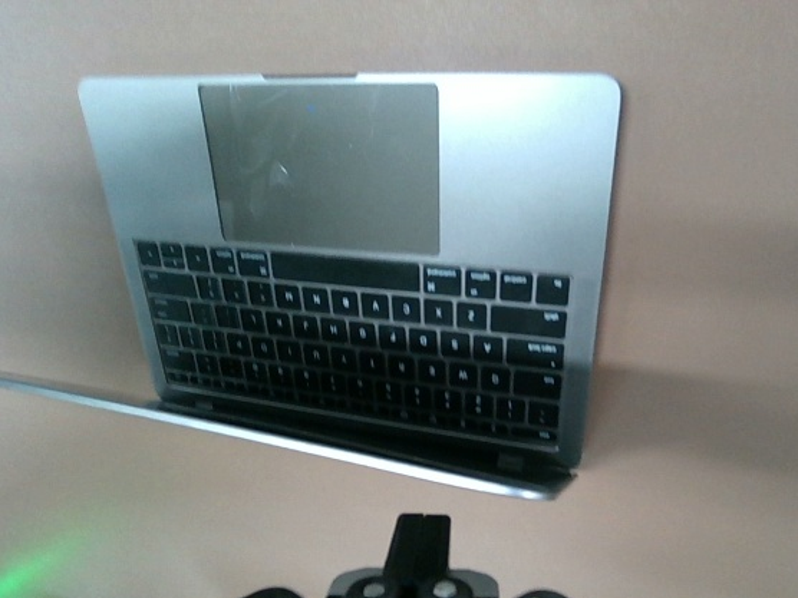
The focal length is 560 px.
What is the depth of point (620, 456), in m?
0.32
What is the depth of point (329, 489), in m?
0.40
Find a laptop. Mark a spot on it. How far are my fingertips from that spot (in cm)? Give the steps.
Where the fingertips would meet: at (426, 548), depth ≈ 16.4 cm
Laptop: at (362, 254), depth ≈ 31.0 cm
Forward = object depth − fingertip depth = 31.0 − 16.4 = 14.6 cm
Right of the fingertips ≈ -4.5 cm
Down from the fingertips ≈ -11.1 cm
Total distance = √(forward² + right² + down²) = √(14.6² + (-4.5)² + (-11.1)²) = 18.9 cm
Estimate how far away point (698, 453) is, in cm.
30.8
